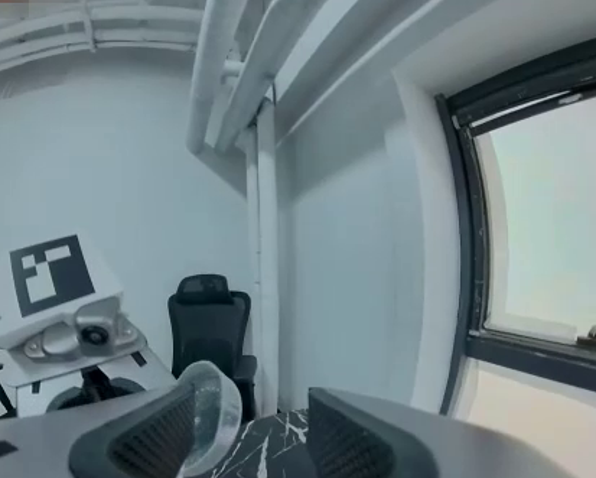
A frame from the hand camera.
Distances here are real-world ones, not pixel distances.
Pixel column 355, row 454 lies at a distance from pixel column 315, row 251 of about 97.5 centimetres.
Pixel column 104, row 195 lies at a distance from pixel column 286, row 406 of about 175.8 centimetres.
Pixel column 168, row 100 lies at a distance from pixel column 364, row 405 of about 183.8 centimetres.
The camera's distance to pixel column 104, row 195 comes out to 101.4 centimetres.
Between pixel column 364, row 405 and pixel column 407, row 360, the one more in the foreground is pixel column 364, row 405.
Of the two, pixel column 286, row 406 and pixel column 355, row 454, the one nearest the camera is pixel column 355, row 454.
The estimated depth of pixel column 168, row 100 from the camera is 127.5 centimetres.
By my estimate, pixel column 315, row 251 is 103.2 centimetres from the camera.
